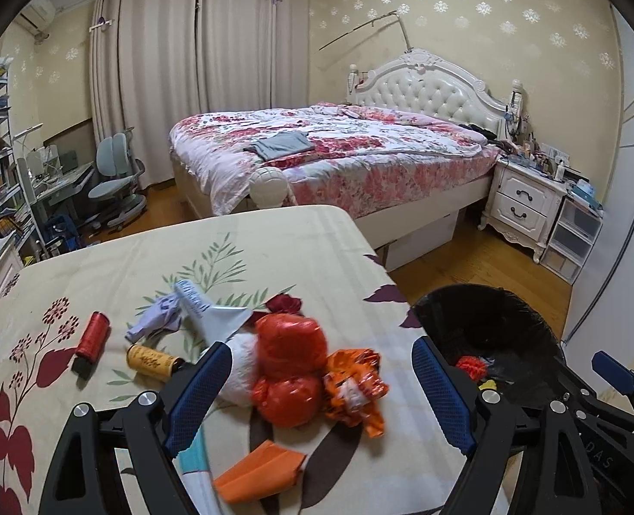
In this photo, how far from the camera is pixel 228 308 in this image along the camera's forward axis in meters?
0.190

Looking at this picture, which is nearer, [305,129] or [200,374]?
[200,374]

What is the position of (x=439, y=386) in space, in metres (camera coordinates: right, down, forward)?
(0.044, 0.046, 0.080)

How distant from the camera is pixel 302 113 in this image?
209.4 cm

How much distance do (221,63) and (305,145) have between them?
242.2 centimetres

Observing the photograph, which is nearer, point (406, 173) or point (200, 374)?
point (200, 374)

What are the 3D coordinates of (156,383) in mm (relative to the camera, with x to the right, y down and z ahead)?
(-132, 101, 170)

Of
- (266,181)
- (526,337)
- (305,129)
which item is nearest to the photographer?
(526,337)

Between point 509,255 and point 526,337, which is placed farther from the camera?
point 509,255

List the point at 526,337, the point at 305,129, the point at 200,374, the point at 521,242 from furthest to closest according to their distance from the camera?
1. the point at 521,242
2. the point at 305,129
3. the point at 526,337
4. the point at 200,374

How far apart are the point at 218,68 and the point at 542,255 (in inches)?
130.90

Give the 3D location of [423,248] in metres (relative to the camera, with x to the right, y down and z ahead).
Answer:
(0.575, -0.056, 1.359)

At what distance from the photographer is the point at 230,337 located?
0.568 feet

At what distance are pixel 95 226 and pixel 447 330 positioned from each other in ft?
8.514

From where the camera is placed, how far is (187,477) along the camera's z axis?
0.350ft

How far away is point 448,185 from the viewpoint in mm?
1142

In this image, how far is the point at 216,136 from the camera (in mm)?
1091

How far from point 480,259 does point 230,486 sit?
5.430ft

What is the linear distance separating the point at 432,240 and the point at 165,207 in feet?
6.973

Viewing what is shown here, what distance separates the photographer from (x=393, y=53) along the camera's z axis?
79.32 inches

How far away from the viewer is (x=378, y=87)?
2274 millimetres

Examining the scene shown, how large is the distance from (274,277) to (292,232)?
9.6cm

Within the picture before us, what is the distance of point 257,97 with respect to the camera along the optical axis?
2567 mm
